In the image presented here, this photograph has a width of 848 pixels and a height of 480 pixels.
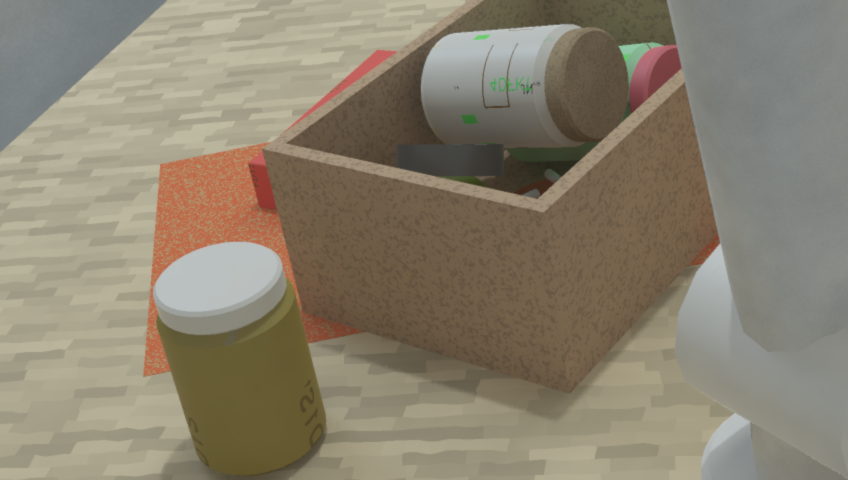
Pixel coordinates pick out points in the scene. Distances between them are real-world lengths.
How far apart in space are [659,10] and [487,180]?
0.166 metres

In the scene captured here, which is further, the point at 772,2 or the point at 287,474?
the point at 287,474

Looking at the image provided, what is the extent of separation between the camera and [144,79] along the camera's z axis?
1.318 metres

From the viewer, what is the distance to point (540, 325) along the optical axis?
0.834 m

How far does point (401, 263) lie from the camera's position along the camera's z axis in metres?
0.879

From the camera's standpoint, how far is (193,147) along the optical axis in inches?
46.87

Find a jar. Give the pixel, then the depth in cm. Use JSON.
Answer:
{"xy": [239, 358], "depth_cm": 78.7}

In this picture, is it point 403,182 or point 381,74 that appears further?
point 381,74

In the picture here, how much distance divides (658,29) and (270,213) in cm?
30.1

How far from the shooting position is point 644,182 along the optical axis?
870 mm

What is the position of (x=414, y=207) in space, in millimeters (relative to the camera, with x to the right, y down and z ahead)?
(-5, -18, 846)

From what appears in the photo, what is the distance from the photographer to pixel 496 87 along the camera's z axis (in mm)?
930

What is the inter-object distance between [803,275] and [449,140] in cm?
40.0

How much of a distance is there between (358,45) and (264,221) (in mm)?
285

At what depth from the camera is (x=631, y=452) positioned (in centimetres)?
80.0

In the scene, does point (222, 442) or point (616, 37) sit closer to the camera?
point (222, 442)

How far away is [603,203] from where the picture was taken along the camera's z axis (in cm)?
83.6

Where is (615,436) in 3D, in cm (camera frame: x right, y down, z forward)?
(10.3, 10.5, 81.3)
